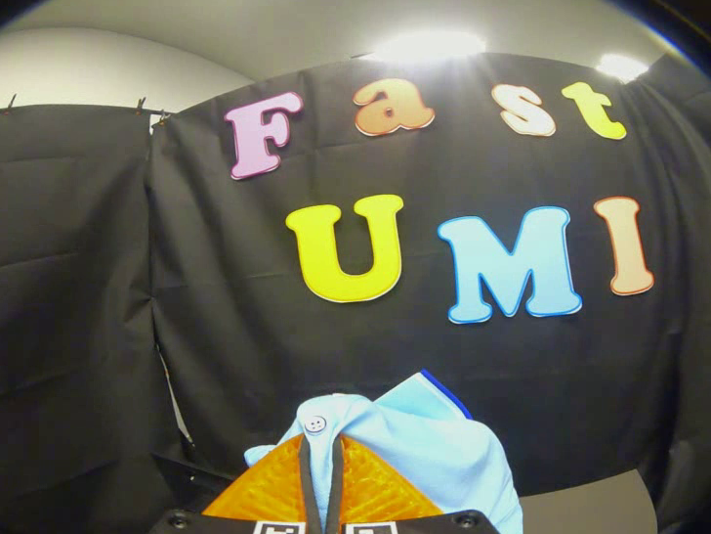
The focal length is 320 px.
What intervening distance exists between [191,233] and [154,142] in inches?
20.61

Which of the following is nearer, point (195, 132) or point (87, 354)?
point (87, 354)

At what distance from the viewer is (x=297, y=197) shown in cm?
91.2

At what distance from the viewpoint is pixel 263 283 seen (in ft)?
2.95

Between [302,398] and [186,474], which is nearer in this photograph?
[186,474]

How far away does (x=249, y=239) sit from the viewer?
2.989 feet

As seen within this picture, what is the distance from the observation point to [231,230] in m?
0.91

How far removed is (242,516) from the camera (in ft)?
0.20

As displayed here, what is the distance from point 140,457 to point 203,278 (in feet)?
2.27

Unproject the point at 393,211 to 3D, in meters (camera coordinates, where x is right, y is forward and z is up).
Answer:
(0.103, 0.859, 0.174)

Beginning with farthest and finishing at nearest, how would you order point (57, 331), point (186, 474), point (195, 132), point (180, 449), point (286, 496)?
point (195, 132) > point (180, 449) > point (57, 331) > point (186, 474) > point (286, 496)

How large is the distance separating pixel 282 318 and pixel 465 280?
0.52 m

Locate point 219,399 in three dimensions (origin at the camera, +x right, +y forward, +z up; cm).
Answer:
(-41.4, 83.2, -45.5)

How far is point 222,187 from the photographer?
92.8cm

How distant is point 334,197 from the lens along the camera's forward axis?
0.90 metres

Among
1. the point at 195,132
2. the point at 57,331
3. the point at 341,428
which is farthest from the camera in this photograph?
the point at 195,132

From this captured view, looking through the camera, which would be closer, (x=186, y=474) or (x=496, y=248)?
(x=186, y=474)

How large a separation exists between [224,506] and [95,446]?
0.99 meters

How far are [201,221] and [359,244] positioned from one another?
506 millimetres

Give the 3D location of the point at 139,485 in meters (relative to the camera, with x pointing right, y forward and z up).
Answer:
(-0.662, 0.580, -0.746)

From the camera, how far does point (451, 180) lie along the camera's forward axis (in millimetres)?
811

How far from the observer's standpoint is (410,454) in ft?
0.40

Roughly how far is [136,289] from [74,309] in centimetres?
22.4
